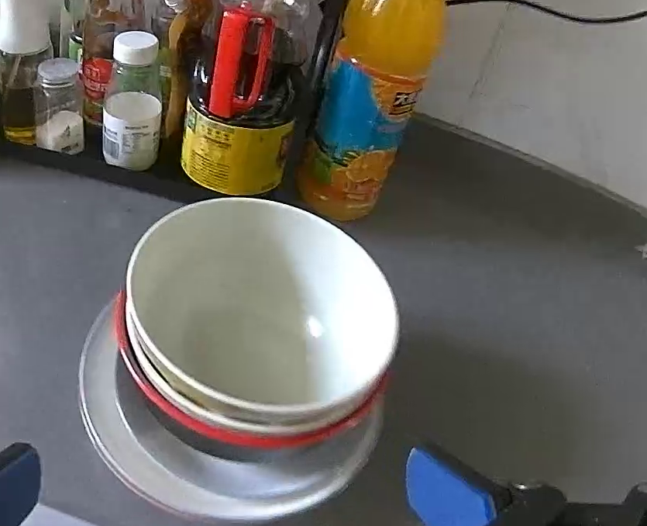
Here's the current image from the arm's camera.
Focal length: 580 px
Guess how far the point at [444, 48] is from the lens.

roughly 23.7 inches

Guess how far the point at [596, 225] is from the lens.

roughly 27.4 inches

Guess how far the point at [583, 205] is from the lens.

roughly 27.0 inches

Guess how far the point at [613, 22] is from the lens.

roughly 20.8 inches

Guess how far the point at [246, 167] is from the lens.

roughly 19.9 inches

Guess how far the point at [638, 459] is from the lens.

roughly 18.9 inches

